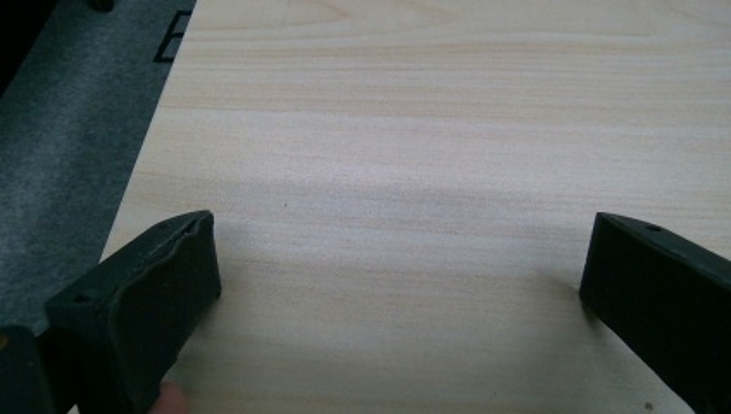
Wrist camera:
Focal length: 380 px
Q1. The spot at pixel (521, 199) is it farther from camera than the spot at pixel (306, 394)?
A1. Yes

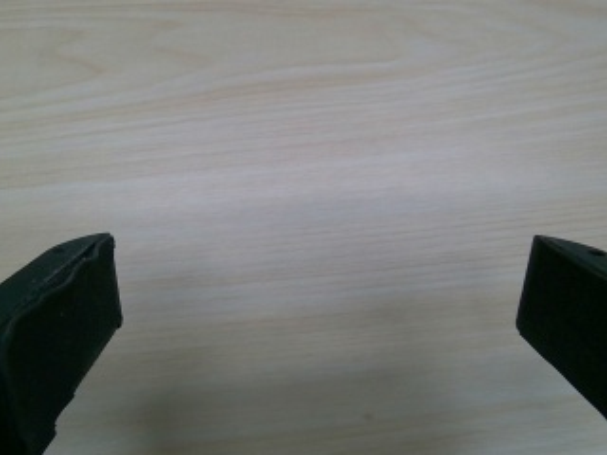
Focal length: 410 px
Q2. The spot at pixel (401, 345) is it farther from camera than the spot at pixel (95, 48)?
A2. No

